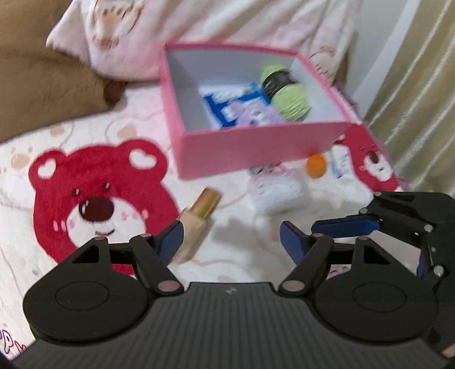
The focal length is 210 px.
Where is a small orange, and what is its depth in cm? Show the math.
Position in the image: (316, 163)
Opposite edges: (316, 154), (316, 178)
Apparent span = 178 - 154 = 24 px
Physical span ~ 4.2 cm
Depth = focal length * physical span / apparent span = 210 * 4.2 / 24 = 36.8 cm
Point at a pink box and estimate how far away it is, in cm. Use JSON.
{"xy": [204, 150], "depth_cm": 24.6}
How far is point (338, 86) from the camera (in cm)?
55.1
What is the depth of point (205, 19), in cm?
30.3
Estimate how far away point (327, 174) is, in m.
0.376
